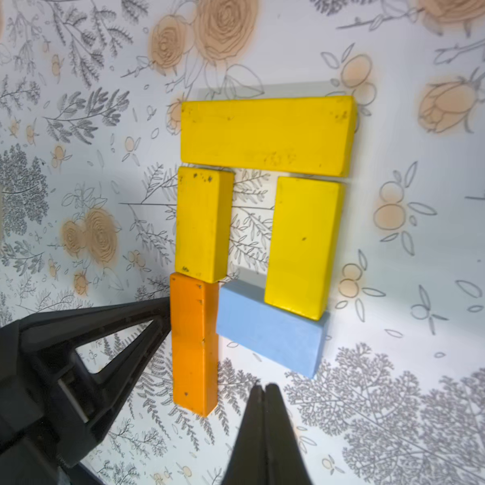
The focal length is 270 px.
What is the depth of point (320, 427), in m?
0.154
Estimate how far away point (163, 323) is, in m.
0.177
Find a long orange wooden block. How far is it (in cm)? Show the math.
Location: (194, 343)
Endpoints: (194, 278), (194, 413)
Span in pixels = 413 - 278 = 135 px
True span ≈ 8.7 cm
Depth = focal length × true span / span in pixels = 270 × 8.7 / 135 = 17.4 cm
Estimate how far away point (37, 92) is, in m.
0.235
